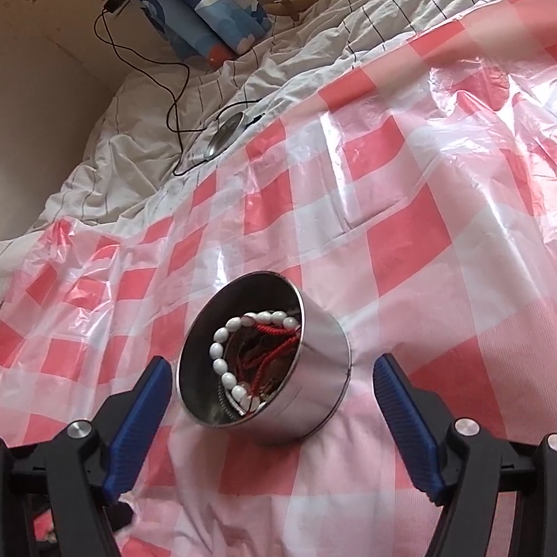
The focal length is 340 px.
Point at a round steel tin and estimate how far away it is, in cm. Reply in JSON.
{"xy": [303, 391], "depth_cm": 16.0}
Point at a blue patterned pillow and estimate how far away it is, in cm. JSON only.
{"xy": [183, 11], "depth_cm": 58.2}
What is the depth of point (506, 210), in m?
0.13
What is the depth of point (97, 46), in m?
0.84
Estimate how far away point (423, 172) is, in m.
0.20
